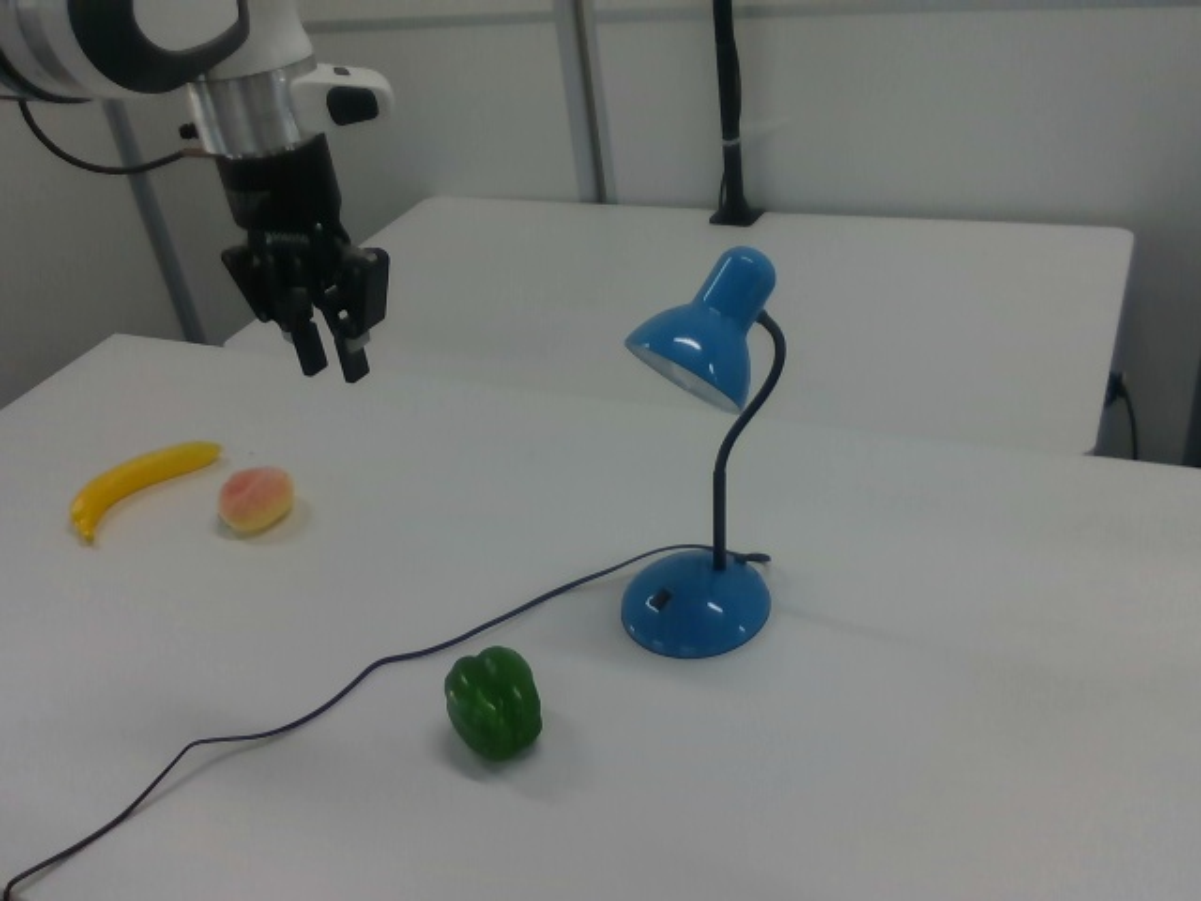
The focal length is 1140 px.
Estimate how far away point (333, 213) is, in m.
0.783
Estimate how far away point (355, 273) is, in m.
0.781
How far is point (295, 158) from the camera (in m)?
0.753
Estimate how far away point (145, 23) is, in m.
0.622
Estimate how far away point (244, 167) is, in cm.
75.1
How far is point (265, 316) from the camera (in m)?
0.848
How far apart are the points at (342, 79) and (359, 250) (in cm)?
11.3
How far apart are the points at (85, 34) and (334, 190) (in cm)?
20.1
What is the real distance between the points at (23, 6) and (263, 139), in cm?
15.3
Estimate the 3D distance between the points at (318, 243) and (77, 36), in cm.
20.9
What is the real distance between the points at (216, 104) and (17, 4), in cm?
12.4
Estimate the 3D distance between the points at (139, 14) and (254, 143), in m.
0.122
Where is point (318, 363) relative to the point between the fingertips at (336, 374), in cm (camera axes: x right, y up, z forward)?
-1.6, 0.9, 0.7
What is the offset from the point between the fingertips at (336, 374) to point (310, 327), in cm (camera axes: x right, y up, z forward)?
-1.9, 3.5, -0.5
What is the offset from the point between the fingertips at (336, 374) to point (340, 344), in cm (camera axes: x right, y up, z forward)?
1.1, 1.9, -3.5
